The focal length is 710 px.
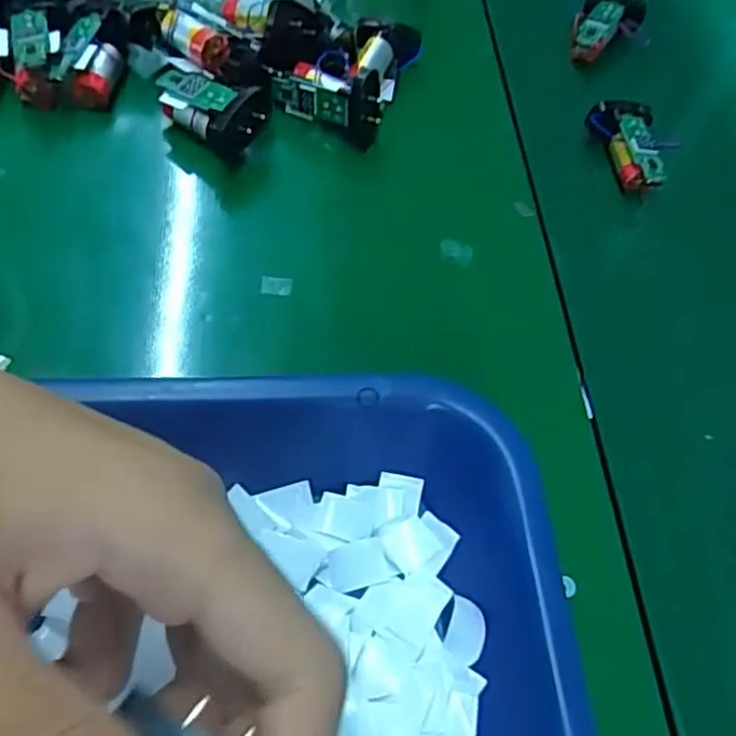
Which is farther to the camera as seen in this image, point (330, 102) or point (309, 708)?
point (330, 102)

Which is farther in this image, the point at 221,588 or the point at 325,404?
the point at 325,404

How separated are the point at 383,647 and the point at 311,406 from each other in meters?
0.079

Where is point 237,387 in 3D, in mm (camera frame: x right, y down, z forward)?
(-42, 6, 227)

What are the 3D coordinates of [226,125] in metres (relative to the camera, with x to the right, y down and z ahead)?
(-0.060, -0.103, 0.303)

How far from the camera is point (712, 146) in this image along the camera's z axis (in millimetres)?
1029

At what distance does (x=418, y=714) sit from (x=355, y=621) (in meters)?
0.033

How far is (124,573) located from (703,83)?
3.410 ft

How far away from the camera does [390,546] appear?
239mm

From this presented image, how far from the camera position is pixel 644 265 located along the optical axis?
1.152m

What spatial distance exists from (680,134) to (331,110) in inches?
33.50

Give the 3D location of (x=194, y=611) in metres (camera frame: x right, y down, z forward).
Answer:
(-0.031, 0.043, 0.123)

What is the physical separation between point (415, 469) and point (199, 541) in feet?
0.433

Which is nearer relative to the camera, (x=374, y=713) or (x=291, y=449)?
(x=374, y=713)

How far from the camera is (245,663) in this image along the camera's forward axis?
0.411 ft

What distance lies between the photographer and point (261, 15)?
33.5cm

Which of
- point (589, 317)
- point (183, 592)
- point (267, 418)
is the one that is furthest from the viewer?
point (589, 317)

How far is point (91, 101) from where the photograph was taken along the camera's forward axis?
32.2cm

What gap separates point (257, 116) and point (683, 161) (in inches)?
36.25

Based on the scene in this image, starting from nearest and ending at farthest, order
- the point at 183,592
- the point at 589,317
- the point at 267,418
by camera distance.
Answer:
the point at 183,592
the point at 267,418
the point at 589,317

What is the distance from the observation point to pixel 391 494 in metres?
0.245

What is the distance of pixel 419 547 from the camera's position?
0.786 ft

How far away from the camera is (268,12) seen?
0.333 m
